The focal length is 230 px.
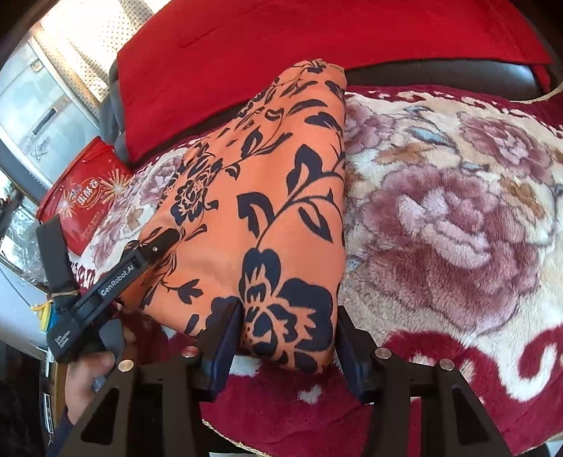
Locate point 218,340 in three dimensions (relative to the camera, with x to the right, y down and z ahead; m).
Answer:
(-0.025, 0.044, 0.079)

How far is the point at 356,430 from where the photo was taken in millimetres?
84

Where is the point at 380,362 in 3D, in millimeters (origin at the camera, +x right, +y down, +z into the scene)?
(35, 46, 63)

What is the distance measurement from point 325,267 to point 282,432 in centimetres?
11.4

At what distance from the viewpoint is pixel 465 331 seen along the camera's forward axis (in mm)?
83

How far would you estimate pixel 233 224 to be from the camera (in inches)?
5.67

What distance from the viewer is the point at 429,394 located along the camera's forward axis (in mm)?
51

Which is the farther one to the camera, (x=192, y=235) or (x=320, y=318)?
(x=192, y=235)

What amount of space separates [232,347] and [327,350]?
4.2 centimetres

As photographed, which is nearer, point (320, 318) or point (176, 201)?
point (320, 318)

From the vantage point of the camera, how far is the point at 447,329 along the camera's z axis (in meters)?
0.09

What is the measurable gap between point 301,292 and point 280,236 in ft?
0.09

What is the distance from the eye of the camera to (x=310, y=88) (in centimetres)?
16.8

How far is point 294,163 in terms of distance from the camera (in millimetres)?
129

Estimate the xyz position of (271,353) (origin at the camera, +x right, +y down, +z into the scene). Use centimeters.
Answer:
(-0.4, 5.6, 9.0)

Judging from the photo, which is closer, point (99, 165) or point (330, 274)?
point (330, 274)

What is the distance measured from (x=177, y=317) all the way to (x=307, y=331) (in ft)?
0.33

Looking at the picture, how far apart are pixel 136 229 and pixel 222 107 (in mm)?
332

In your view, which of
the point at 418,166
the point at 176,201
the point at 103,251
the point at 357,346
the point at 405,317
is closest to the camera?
the point at 357,346

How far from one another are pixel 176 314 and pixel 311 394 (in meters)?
0.11

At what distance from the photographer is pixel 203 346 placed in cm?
7.4

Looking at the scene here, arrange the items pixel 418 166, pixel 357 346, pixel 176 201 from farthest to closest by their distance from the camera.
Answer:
1. pixel 176 201
2. pixel 418 166
3. pixel 357 346

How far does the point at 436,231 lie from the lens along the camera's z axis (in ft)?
0.41
